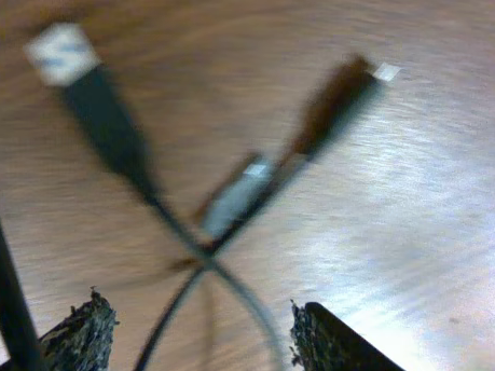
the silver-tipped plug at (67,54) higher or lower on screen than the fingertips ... higher
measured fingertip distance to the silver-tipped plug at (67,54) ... 82 millimetres
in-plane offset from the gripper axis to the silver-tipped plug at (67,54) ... left by 39 millimetres, then up by 65 millimetres
